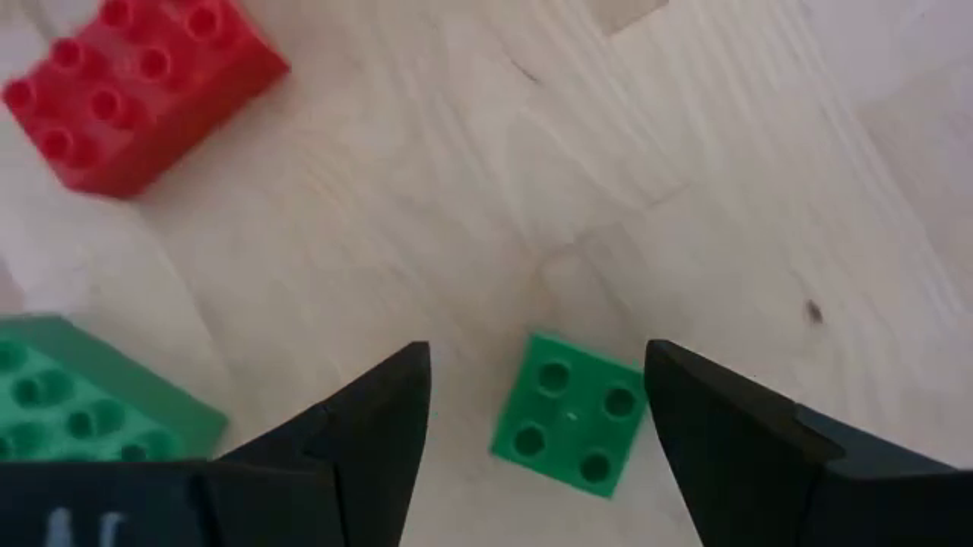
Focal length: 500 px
Which way is the small green block at column 573, row 414 from the hand, and how far along each of the hand's axes, in cm?
0.9 cm to the right, 1.5 cm down and 0.1 cm forward in the hand's frame.
